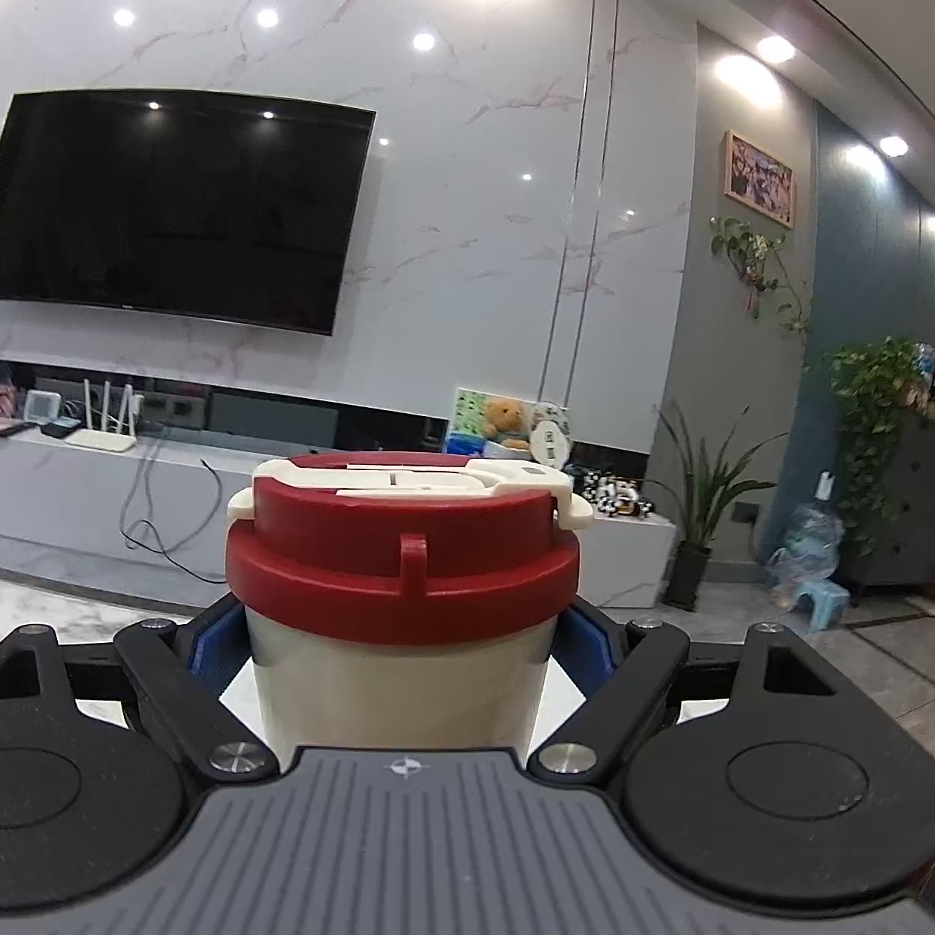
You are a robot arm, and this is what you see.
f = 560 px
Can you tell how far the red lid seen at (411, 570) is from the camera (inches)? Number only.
3.6
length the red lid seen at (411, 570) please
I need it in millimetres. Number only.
70
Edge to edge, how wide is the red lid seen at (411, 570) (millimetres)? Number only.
25
